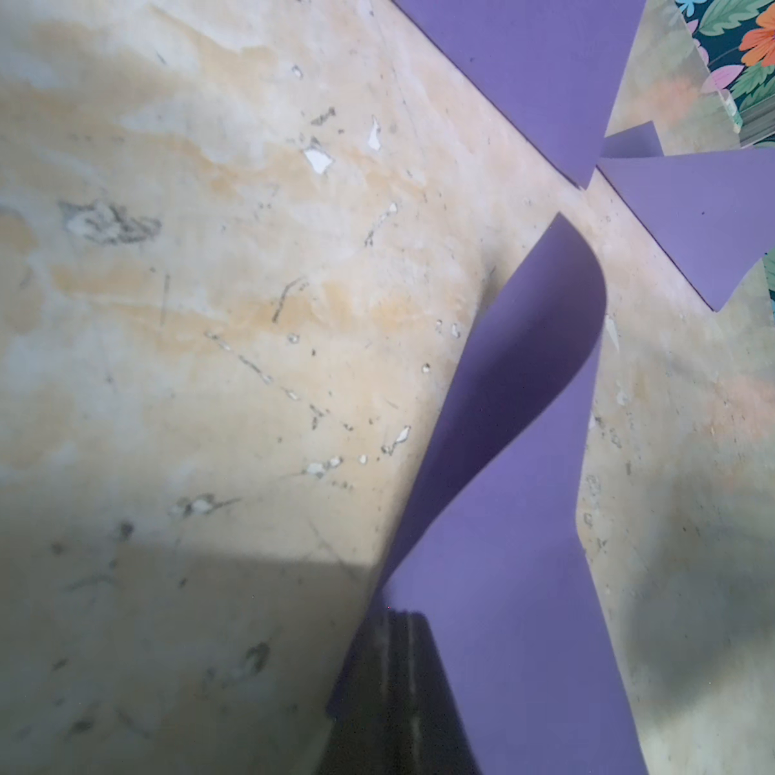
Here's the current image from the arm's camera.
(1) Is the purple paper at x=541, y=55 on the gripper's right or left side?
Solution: right
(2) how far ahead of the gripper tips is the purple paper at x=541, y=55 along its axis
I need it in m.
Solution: approximately 0.141 metres
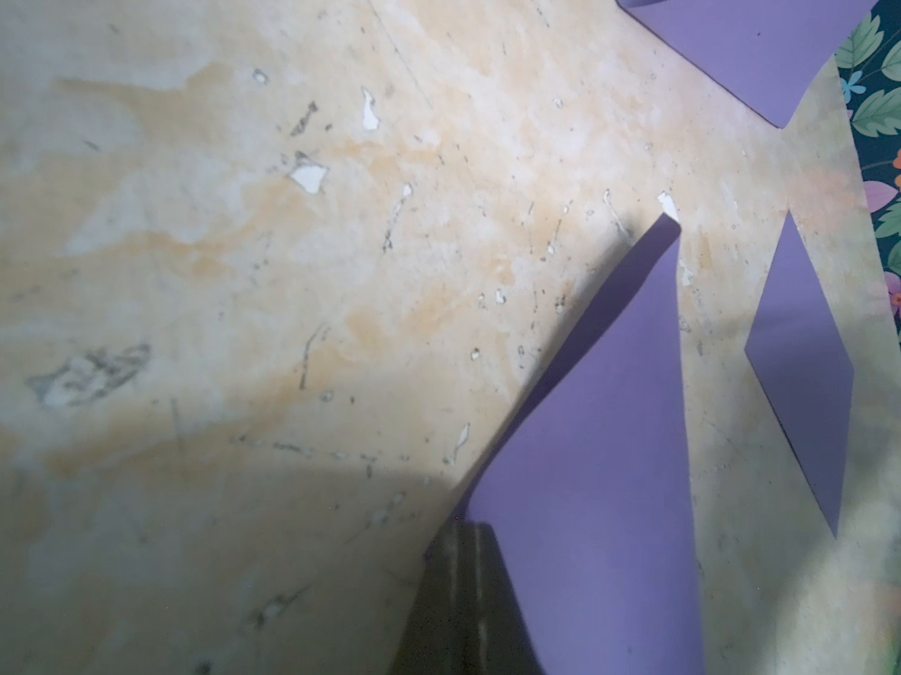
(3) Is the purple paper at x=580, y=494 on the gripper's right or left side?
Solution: right
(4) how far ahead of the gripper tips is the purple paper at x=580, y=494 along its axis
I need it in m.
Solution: approximately 0.016 metres
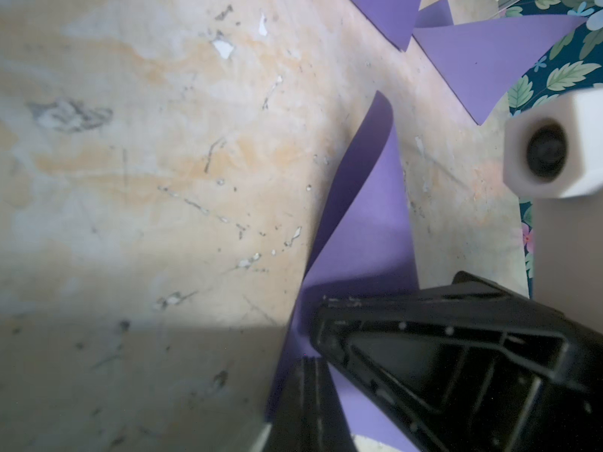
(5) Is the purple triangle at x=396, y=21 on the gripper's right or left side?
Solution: right
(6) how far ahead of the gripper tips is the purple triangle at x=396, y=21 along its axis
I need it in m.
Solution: approximately 0.153 metres
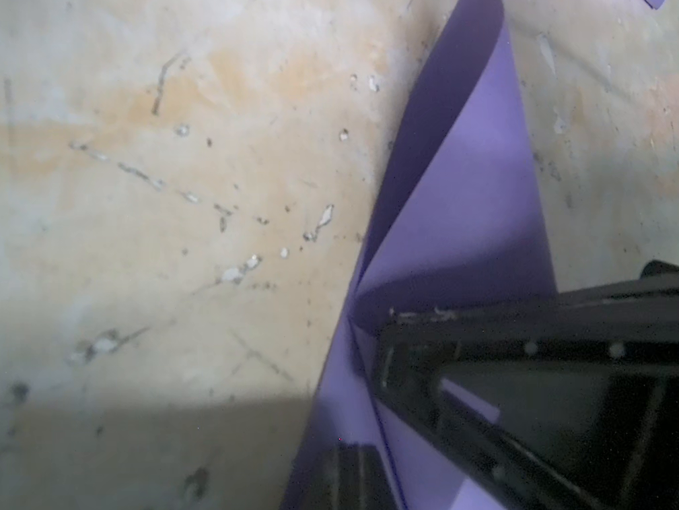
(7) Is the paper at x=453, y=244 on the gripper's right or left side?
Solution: right
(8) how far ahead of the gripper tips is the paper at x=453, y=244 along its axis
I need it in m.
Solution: approximately 0.035 metres
